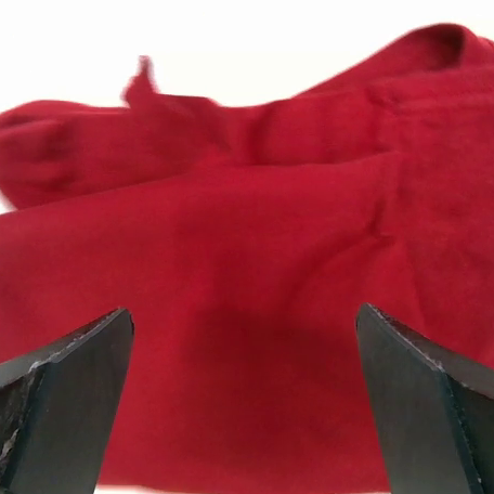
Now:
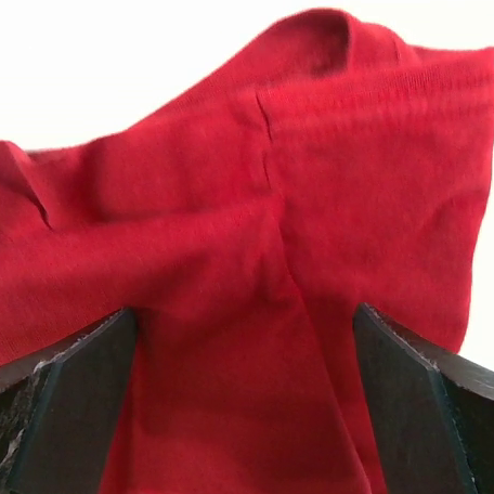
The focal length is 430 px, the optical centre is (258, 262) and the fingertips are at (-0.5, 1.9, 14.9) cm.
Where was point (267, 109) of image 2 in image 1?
[395, 92]
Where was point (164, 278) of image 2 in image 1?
[301, 211]
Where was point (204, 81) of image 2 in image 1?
[348, 71]
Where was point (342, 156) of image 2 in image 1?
[448, 131]
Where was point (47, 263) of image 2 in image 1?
[218, 189]
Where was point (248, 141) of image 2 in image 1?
[377, 115]
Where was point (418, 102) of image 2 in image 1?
out of view
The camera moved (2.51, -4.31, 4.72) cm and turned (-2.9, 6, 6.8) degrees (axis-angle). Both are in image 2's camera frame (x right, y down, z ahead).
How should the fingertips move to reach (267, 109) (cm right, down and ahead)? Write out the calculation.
Match in image 1: (395, 92)
Lens distortion: small
With the camera's turn undone = (395, 92) rotated by (2.9, -6, -6.8) degrees = (327, 59)
Parallax in x = 327 - 267 = 60 px
Pixels from centre = 327 - 258 = 69 px
Depth = (focal length * move right - pixels from centre * move ahead) / parallax = (430 * 2.51 - 69 * 4.72) / 60 = (1079.3 - 325.68) / 60 = 753.62 / 60 = 12.6 cm
Right of the camera = (x - centre x) * depth / focal length = (267 - 258) * 12.6 / 430 = 0.3 cm
Down from the camera = (y - centre y) * depth / focal length = (109 - 262) * 12.6 / 430 = -4.5 cm
Offset = (right, down, depth) - fingertips = (0.3, -4.5, 12.6) - (-0.5, 1.9, 14.9) = (0.8, -6.4, -2.3) cm
If I closed now, would that point be between the fingertips? no
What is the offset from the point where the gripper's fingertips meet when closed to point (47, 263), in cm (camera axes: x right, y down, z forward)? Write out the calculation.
Match in image 1: (218, 189)
Lens distortion: small
With the camera's turn undone = (218, 189) rotated by (2.9, -6, -6.8) degrees = (161, 173)
Parallax in x = 161 - 47 = 114 px
Pixels from centre = 161 - 258 = -97 px
Depth = (focal length * move right - pixels from centre * move ahead) / parallax = (430 * 2.51 - (-97) * 4.72) / 114 = (1079.3 - (-457.84)) / 114 = 1537.14 / 114 = 13.5 cm
Right of the camera = (x - centre x) * depth / focal length = (47 - 258) * 13.5 / 430 = -6.6 cm
Down from the camera = (y - centre y) * depth / focal length = (263 - 262) * 13.5 / 430 = 0.0 cm
Offset = (right, down, depth) - fingertips = (-6.6, 0.0, 13.5) - (-0.5, 1.9, 14.9) = (-6.1, -1.9, -1.4) cm
If I closed now, would that point be between the fingertips? no
